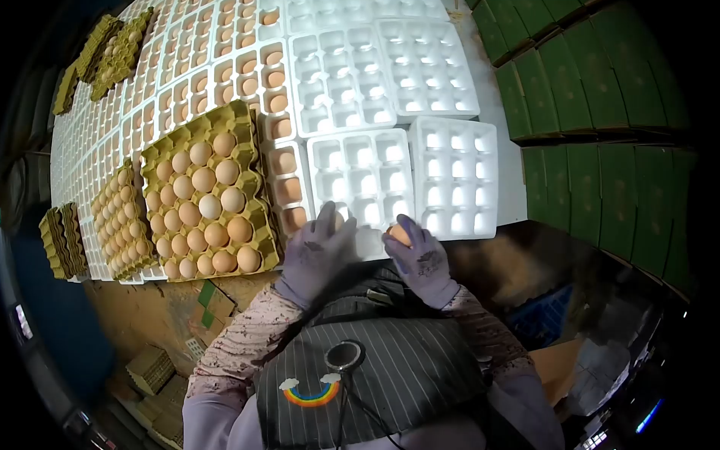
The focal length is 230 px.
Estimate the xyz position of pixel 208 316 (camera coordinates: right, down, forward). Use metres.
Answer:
(-1.145, 0.707, 1.405)

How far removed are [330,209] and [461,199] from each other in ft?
0.936

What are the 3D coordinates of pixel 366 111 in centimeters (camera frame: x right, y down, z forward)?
(1.6, -23.4, 44.2)

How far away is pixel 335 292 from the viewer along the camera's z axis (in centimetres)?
39.4

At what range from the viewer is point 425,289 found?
0.351 metres

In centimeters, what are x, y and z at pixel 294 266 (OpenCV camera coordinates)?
(-9.4, 6.0, 32.4)

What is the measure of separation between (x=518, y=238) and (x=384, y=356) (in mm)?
1615

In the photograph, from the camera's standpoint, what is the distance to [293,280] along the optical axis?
1.053 feet

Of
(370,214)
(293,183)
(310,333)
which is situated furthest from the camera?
(370,214)

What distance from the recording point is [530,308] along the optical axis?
132.9cm

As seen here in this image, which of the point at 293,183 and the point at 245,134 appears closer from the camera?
the point at 245,134

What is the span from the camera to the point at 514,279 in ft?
4.397

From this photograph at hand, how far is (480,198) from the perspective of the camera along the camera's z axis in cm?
48.1

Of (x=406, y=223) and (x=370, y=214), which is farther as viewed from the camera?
(x=370, y=214)

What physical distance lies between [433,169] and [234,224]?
15.70 inches

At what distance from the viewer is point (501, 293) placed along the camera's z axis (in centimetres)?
136.5

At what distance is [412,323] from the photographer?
262mm

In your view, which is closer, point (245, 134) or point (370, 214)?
point (245, 134)

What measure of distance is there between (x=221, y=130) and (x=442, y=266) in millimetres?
432

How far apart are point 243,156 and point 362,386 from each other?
0.353 metres

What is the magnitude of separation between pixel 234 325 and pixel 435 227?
432mm

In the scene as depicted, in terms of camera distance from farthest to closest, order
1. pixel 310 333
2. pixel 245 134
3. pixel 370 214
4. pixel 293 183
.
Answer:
pixel 370 214, pixel 293 183, pixel 245 134, pixel 310 333

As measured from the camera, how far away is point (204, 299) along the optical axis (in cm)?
136.9
